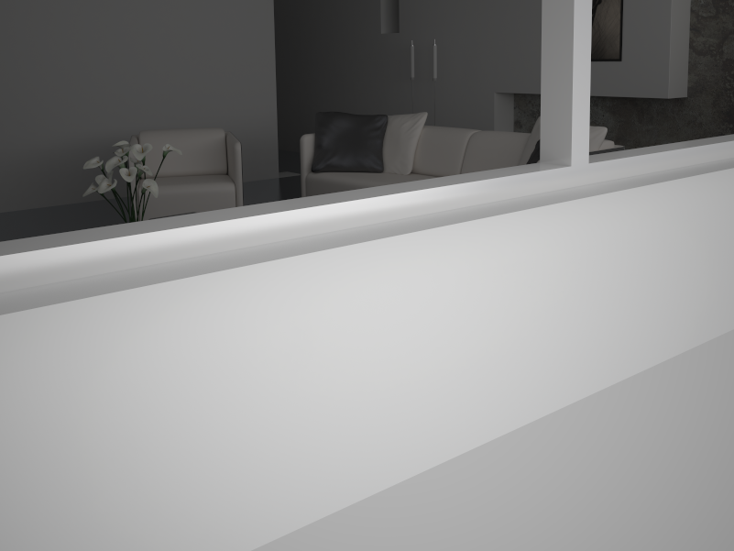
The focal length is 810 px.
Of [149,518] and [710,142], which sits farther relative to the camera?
[710,142]

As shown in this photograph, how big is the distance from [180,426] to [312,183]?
4.15 m

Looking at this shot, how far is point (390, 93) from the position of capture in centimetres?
883

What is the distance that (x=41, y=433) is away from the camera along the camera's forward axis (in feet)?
5.76

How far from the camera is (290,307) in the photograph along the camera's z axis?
2.09 metres

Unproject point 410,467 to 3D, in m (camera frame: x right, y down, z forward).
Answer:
(0.13, 0.56, 2.49)

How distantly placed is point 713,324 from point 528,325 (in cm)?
127

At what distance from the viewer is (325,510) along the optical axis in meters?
2.31

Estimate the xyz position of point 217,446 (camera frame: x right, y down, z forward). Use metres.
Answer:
(-0.36, 0.41, 2.04)

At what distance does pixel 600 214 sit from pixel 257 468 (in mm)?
1504

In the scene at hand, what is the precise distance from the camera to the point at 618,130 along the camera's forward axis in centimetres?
697

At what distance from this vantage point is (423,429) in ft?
8.18

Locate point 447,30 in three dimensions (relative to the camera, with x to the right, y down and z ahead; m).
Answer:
(0.82, -2.48, 7.97)

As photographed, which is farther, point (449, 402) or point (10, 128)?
point (10, 128)

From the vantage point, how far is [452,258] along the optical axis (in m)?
2.43

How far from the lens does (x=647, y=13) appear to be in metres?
6.22

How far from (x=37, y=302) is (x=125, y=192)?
6.33 meters

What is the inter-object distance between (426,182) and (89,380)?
2.90 ft

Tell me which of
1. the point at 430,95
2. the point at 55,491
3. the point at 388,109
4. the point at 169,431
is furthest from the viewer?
the point at 388,109

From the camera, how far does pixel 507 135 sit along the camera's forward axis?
5.38 meters

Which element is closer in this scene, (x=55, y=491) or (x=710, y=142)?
(x=55, y=491)

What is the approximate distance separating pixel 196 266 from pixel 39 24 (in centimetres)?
599

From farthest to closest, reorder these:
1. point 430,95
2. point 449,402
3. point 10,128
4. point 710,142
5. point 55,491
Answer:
1. point 430,95
2. point 10,128
3. point 710,142
4. point 449,402
5. point 55,491
